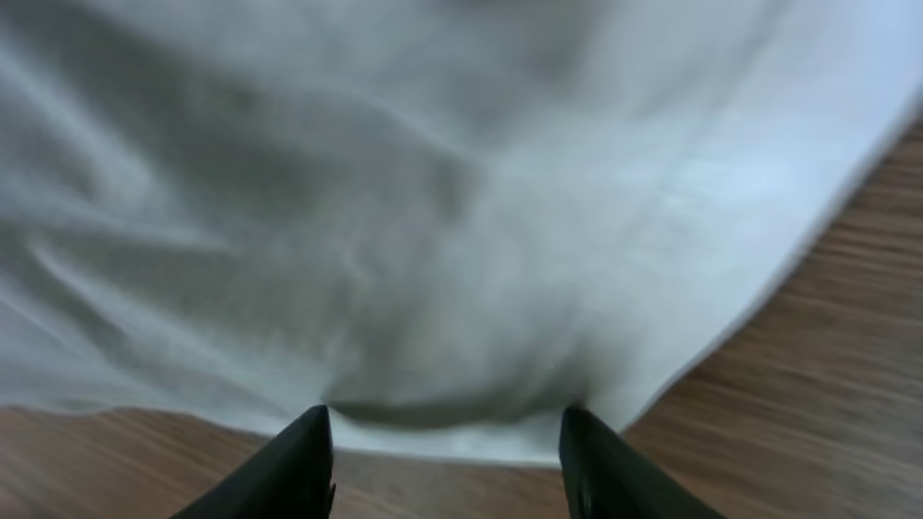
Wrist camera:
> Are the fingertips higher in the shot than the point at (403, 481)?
yes
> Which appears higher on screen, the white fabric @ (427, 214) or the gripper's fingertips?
the white fabric @ (427, 214)
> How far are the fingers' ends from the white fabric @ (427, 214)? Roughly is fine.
5 centimeters
